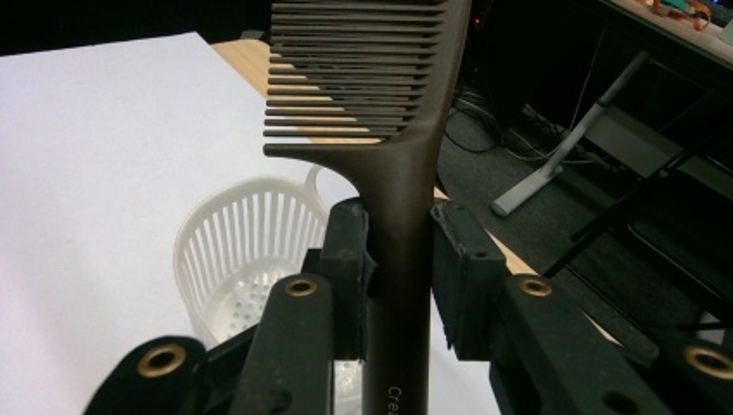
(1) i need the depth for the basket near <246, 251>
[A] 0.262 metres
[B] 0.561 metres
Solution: A
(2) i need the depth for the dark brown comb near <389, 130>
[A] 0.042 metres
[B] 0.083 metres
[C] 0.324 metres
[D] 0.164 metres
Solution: B
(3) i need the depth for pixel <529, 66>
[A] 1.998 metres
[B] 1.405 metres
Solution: B
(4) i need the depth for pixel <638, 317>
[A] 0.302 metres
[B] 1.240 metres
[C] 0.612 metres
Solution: B
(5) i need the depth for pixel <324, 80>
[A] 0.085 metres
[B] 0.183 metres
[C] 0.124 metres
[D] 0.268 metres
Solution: A
